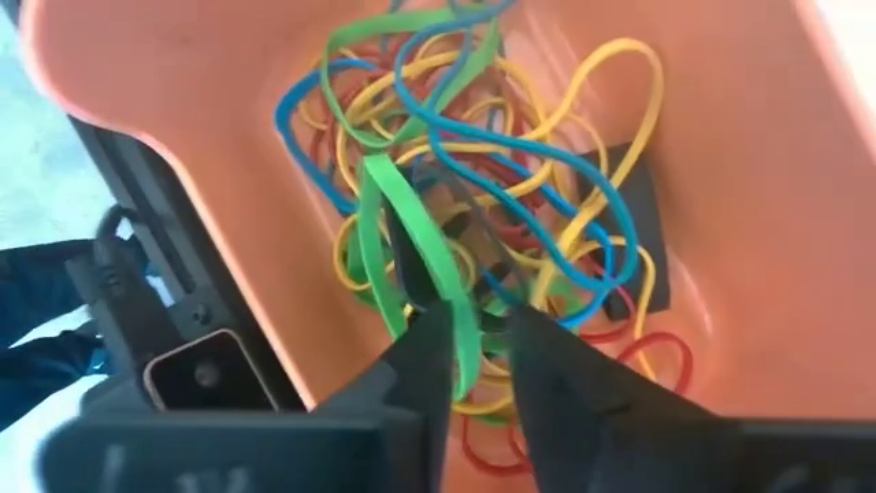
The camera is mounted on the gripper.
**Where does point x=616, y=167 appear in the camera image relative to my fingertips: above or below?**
above

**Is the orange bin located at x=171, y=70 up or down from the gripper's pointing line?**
up

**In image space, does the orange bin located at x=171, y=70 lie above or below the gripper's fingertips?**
above

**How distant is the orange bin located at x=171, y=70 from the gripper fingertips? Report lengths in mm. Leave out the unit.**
109

